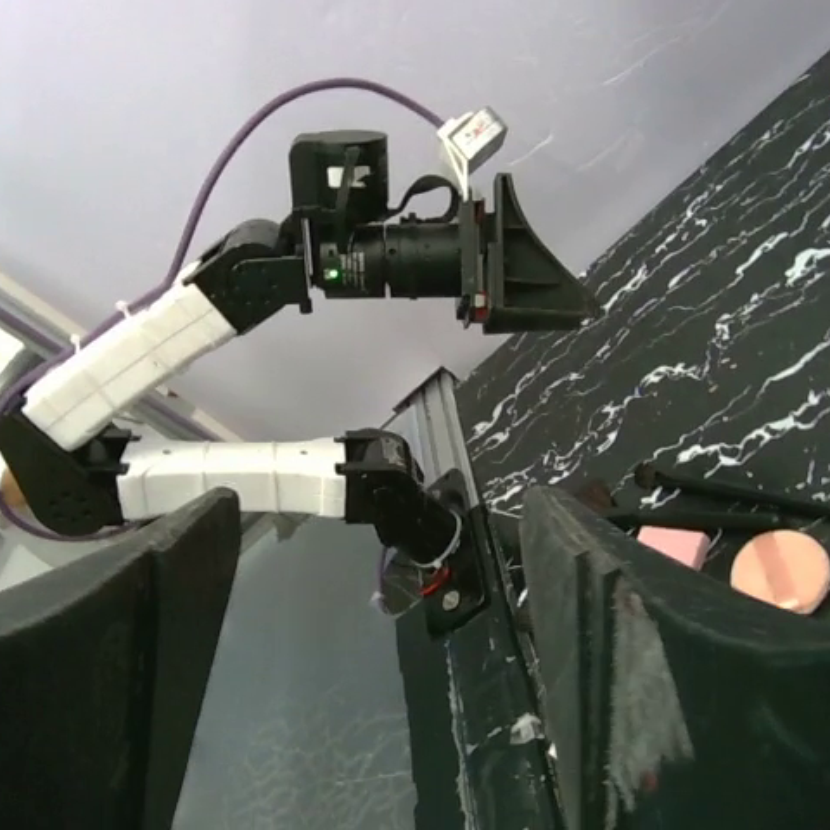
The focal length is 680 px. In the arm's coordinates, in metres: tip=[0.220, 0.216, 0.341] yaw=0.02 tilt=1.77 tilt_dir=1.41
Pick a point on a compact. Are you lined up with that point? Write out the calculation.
Compact: at (780, 573)
Going straight down, the gripper lands: below the picture
Error right in the picture ≈ 0.031 m
Error up in the picture ≈ 0.164 m
Picture right, in the arm's axes = (cos(yaw), sin(yaw)) = (cos(0.02), sin(0.02)) = (1.000, 0.020)
Picture up, in the arm's axes = (-sin(yaw), cos(yaw)) = (-0.020, 1.000)
Move = error right * picture right + error up * picture up = 0.031 * (1.000, 0.020) + 0.164 * (-0.020, 1.000) = (0.028, 0.165) m
New position = tip + move = (0.220, 0.216) + (0.028, 0.165) = (0.248, 0.381) m
Distance to move = sqrt(0.028^2 + 0.165^2) = 0.167 m
Lined up (within 0.02 m)? 0.167 >= 0.02, so no
